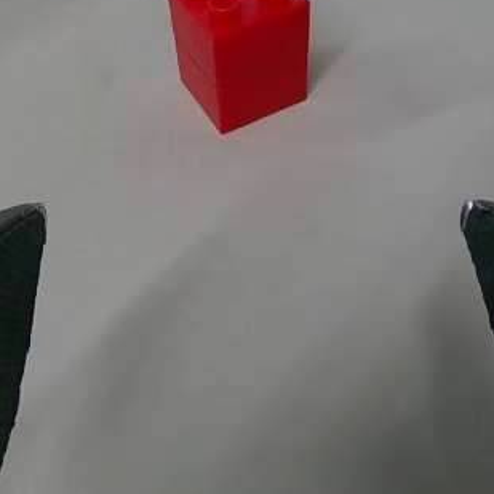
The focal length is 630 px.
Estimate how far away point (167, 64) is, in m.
0.210
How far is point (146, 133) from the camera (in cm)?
19.0
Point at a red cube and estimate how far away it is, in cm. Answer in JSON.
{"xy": [240, 18], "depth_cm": 16.8}
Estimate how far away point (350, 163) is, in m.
0.174
